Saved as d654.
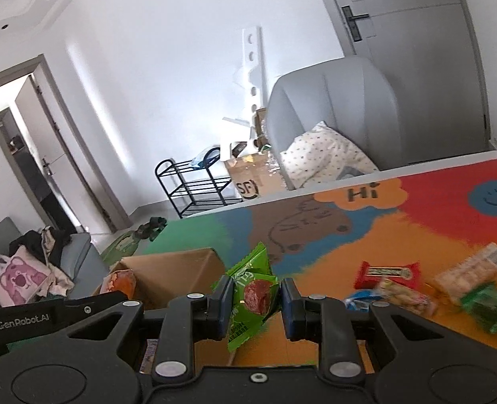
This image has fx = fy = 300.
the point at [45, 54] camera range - 85.9 in
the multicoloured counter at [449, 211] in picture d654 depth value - 13.3 in
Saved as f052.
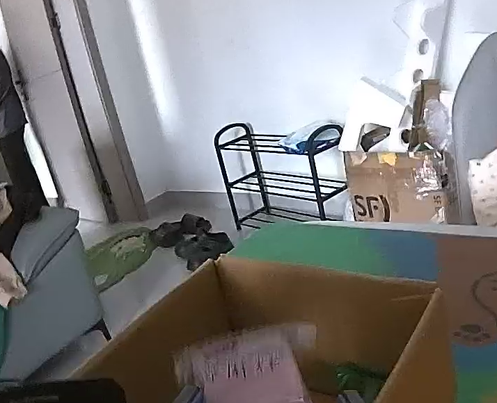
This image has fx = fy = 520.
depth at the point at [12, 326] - 59.2 in
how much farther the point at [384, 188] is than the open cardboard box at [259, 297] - 61.5 in
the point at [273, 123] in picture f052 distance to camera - 98.3 in
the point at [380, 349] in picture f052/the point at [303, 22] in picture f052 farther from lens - the point at [303, 22] in picture f052
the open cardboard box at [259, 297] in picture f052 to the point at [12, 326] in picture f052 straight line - 56.3 in
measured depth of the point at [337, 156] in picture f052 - 84.2 in
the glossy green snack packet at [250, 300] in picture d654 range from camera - 4.8 in
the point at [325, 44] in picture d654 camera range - 64.5 in
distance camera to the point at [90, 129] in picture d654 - 102.5 in
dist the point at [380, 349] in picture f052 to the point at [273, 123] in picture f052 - 88.8 in
